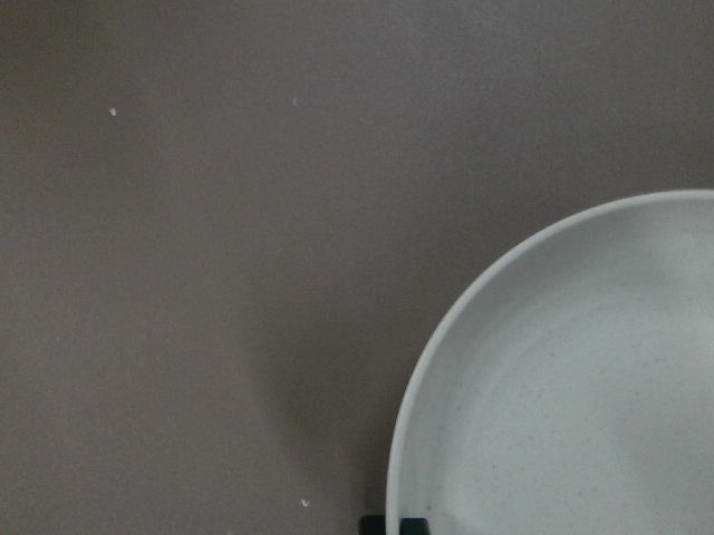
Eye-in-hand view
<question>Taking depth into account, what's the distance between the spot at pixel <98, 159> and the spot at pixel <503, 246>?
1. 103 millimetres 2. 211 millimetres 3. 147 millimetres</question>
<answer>3.</answer>
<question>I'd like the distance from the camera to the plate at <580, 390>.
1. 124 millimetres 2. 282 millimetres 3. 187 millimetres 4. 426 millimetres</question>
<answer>3.</answer>
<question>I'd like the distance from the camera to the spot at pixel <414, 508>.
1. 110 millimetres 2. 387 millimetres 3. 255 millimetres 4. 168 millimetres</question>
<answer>4.</answer>
